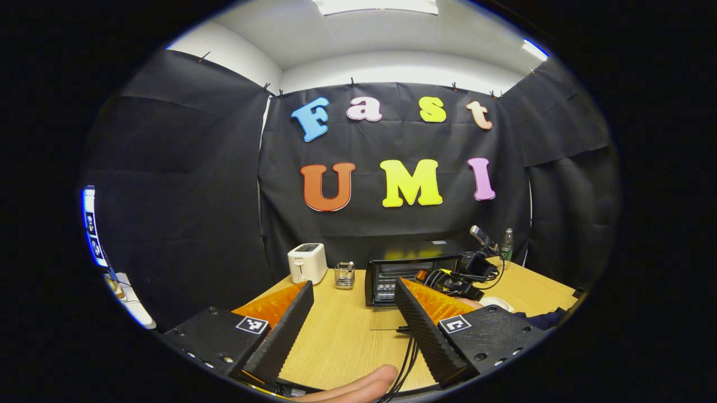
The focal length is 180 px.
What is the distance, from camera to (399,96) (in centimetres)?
101.6

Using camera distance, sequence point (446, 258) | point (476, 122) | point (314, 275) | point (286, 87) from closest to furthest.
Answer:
point (446, 258) → point (314, 275) → point (476, 122) → point (286, 87)

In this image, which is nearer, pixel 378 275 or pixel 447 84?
pixel 378 275

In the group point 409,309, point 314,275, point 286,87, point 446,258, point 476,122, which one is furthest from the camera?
point 286,87

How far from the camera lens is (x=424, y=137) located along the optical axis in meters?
0.997

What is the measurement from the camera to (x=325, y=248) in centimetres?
98.0

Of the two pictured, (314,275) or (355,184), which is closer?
(314,275)

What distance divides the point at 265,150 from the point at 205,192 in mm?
499

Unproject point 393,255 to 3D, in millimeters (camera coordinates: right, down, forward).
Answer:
(113, 172, 509)

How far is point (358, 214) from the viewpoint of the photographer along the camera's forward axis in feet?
3.223

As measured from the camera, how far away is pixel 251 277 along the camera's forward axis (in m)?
0.842

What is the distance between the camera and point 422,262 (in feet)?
1.488

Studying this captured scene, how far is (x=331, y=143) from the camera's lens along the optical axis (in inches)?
40.30

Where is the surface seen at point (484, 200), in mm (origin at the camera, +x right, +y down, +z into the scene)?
(790, -31, 891)

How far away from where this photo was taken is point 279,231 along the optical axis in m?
1.004

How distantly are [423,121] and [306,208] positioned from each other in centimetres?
97.4

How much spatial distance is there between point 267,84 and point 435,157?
1405 millimetres

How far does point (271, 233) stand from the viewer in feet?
3.285

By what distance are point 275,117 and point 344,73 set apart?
2.639 feet

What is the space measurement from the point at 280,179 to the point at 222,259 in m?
0.621

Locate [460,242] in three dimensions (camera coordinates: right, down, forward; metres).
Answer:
(0.613, 0.247, 0.905)

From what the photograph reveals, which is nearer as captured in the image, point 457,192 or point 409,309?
point 409,309

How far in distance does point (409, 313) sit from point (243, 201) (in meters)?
1.024
